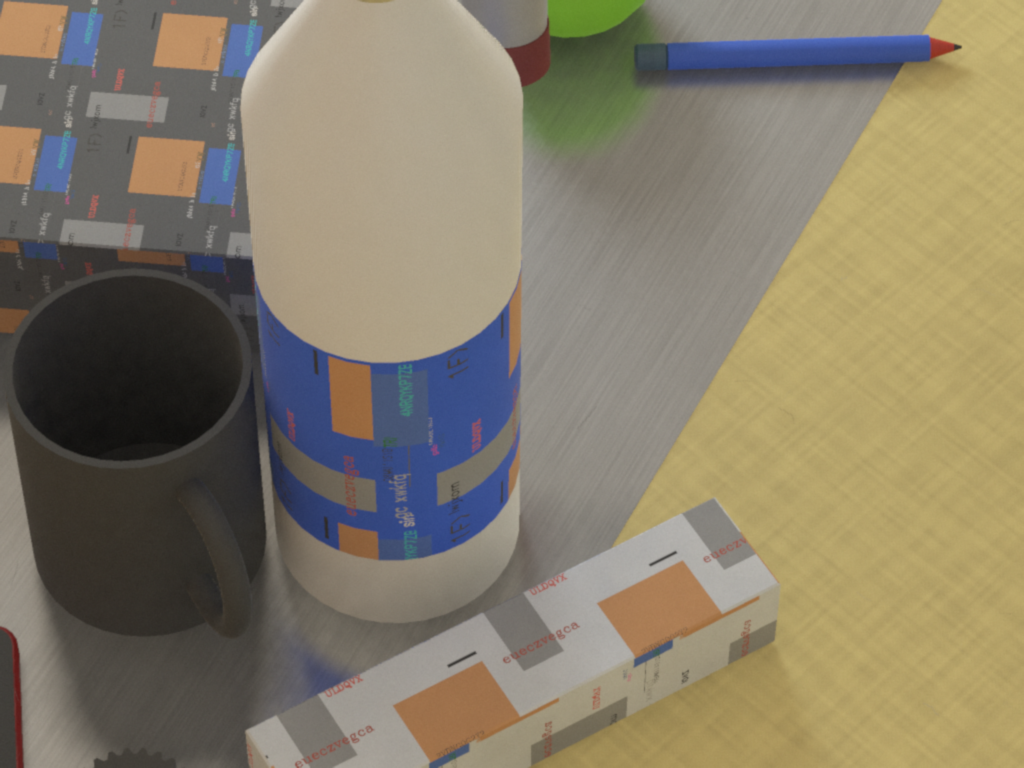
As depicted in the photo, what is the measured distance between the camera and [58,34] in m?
1.449

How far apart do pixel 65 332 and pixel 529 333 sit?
192 mm

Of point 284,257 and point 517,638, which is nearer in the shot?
point 284,257

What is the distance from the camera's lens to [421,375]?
124.7 cm

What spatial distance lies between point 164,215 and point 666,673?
0.819 ft

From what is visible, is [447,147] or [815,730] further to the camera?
[815,730]

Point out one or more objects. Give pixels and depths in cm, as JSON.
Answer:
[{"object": "mug", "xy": [131, 402], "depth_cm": 138.4}]

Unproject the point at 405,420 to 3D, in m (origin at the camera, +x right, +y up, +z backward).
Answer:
(-0.035, -0.012, -1.266)

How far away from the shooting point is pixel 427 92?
116.4cm

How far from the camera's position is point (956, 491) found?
1.399m

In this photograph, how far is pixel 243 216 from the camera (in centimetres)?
139.8

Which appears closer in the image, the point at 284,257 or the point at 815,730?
the point at 284,257

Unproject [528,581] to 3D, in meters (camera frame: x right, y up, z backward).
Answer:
(0.006, -0.070, -1.375)

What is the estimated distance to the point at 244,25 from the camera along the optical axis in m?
1.452

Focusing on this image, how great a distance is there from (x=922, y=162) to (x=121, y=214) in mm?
314

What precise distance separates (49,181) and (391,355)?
0.225 metres

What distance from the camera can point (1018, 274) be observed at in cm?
145.7

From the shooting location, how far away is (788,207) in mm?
1476
